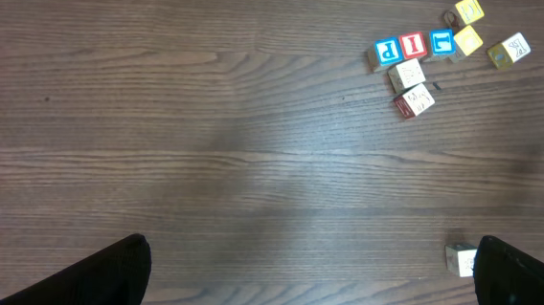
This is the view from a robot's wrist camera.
### which direction should the gripper slide sideways so it gets farther from the block located at (407, 76)?
left

### To come in line with the stationary gripper, must the yellow cube located at (466, 12) move to the left? (yes/no)
yes

### In the image, should the block located at (407, 76) move up or down to reach the yellow cube located at (466, 12)?
up

